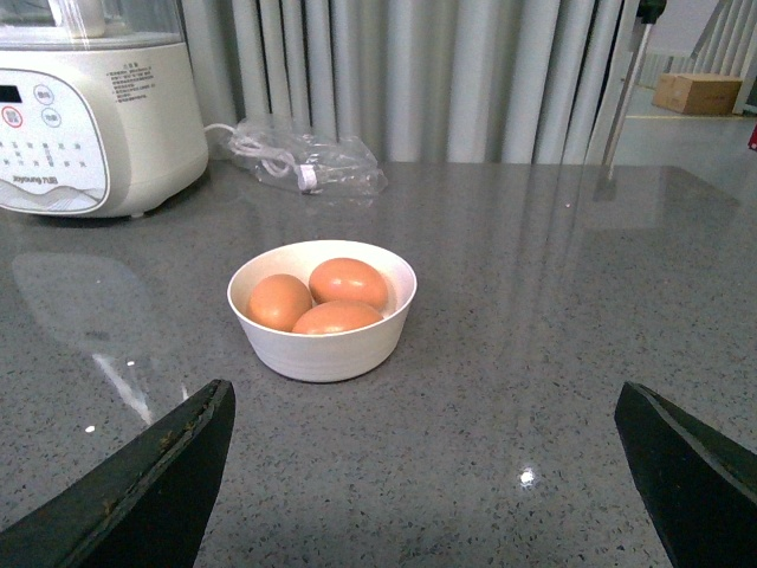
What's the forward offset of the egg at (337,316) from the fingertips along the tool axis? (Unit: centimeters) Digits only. 15.1
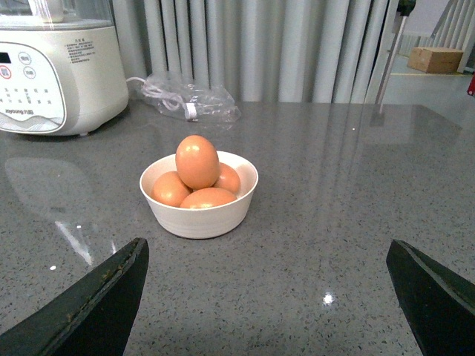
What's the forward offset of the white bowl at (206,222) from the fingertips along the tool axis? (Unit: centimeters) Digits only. 13.6
